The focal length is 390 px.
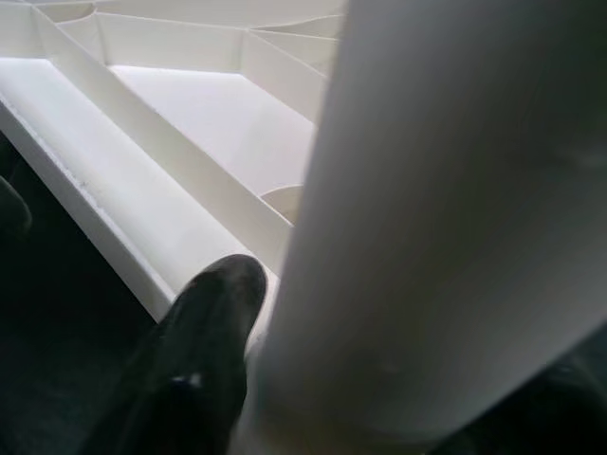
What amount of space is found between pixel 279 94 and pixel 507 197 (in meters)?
0.184

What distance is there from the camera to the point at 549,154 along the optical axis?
82 mm

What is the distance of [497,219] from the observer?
0.287ft

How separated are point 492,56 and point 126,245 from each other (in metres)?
0.118

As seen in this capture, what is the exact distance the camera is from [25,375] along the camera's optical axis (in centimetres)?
11.2

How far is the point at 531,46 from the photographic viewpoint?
0.261ft

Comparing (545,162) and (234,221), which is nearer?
(545,162)

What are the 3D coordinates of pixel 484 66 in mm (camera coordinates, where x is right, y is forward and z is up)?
(40, 84, 34)

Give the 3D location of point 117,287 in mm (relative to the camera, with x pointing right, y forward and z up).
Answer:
(-61, 125, -21)

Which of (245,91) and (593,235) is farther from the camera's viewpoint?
(245,91)

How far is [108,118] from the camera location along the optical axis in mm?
178

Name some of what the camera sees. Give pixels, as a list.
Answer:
- white leg [445,218]

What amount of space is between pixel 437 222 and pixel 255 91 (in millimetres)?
181

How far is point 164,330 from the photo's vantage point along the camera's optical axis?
64 millimetres

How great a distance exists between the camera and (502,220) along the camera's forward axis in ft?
0.286

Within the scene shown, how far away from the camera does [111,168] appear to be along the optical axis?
163mm

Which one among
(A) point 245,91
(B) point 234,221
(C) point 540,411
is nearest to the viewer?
(C) point 540,411
